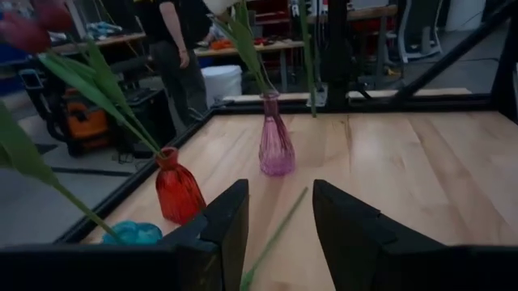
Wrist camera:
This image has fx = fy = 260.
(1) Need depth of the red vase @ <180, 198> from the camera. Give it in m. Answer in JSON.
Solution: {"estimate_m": 0.387}
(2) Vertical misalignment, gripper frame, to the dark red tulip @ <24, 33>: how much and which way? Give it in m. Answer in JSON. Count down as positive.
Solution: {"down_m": -0.075}
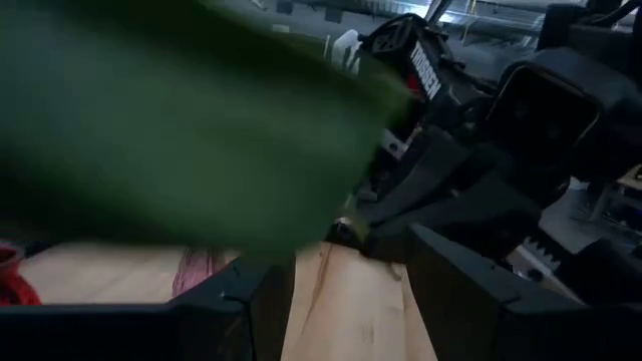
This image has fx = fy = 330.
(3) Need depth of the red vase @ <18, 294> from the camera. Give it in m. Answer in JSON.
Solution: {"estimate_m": 0.283}
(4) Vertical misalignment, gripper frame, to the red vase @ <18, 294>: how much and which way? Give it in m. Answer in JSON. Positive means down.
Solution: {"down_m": 0.133}
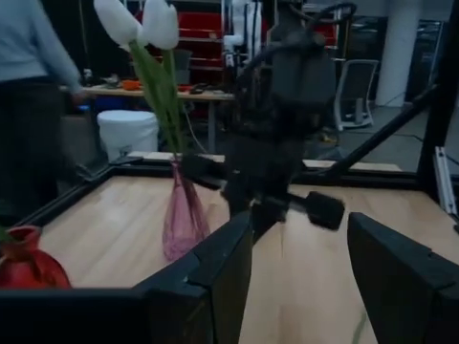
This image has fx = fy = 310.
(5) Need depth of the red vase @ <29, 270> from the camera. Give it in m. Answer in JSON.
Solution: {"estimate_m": 0.294}
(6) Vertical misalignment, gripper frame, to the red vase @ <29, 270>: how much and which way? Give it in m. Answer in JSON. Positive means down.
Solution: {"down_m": 0.132}
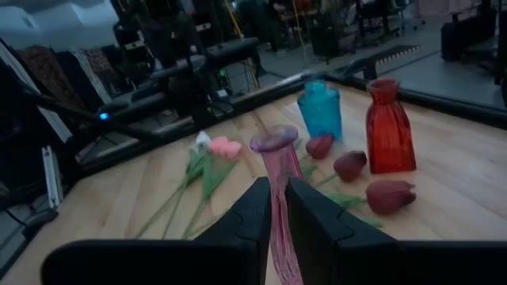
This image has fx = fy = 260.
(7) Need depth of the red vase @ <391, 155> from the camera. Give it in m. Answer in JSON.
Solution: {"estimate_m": 0.308}
